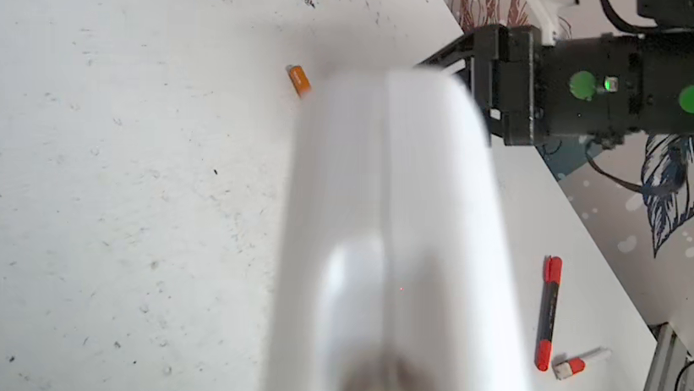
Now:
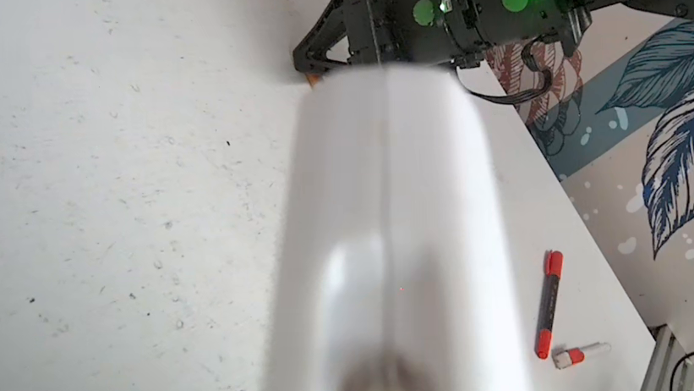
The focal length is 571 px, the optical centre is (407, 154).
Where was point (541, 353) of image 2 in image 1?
[541, 364]
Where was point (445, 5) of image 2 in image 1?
moved
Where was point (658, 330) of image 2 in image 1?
[659, 328]
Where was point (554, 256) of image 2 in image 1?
[553, 262]
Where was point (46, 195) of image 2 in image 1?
[24, 245]
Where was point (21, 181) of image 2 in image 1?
out of view
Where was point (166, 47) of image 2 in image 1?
[149, 75]
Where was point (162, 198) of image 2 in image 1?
[147, 236]
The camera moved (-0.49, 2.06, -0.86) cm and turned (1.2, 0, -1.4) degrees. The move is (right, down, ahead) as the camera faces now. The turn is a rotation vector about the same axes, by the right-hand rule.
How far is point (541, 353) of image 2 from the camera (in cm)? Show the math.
Same point in image 1: (541, 364)
Lens distortion: small, but non-square pixels can throw off triangulation
Depth ≈ 48.0 cm
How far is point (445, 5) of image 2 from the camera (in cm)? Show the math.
Same point in image 1: it moved, so can't triangulate
Depth ≈ 35.0 cm
